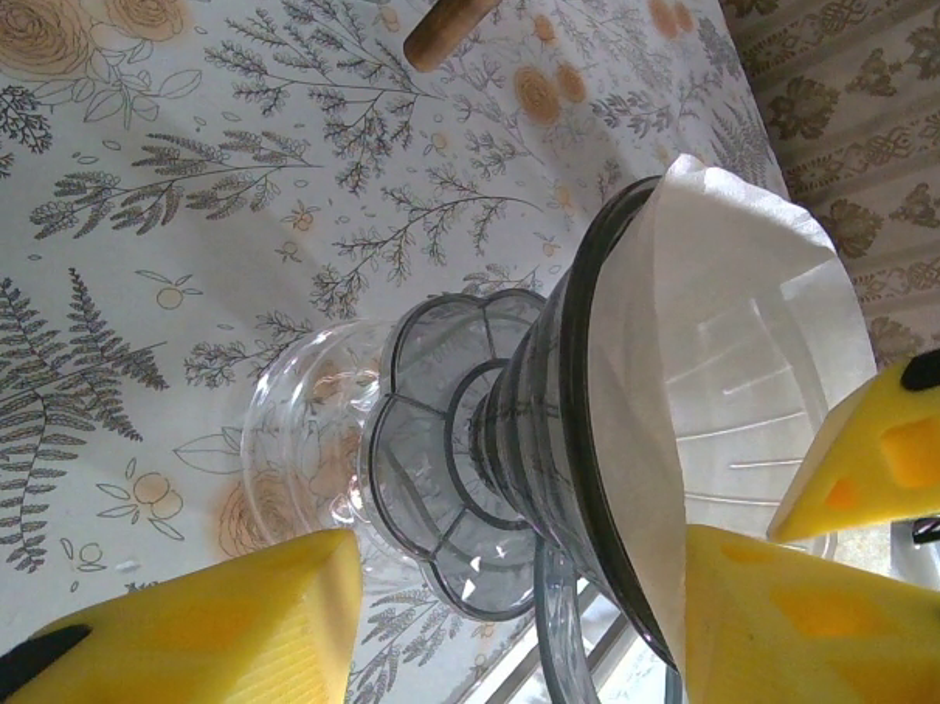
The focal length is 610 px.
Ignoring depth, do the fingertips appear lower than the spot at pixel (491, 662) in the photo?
no

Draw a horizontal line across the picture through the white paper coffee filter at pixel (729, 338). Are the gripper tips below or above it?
below

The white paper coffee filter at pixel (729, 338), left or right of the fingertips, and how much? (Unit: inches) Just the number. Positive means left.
-2

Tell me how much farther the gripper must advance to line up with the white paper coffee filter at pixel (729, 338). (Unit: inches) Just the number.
3

